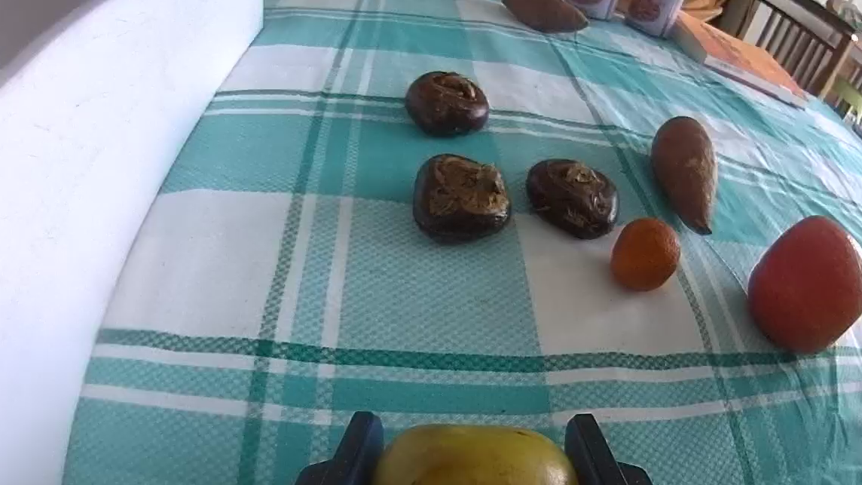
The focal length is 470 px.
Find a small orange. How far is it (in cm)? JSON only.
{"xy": [645, 253], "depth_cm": 18.1}
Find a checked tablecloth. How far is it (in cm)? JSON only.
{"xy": [296, 272], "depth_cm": 16.7}
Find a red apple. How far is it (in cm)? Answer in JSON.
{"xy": [808, 283], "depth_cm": 16.3}
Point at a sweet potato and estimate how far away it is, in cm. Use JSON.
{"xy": [683, 172], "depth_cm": 22.7}
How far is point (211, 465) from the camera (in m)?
0.12
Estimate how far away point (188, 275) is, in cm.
15.6
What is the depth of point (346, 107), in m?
0.24
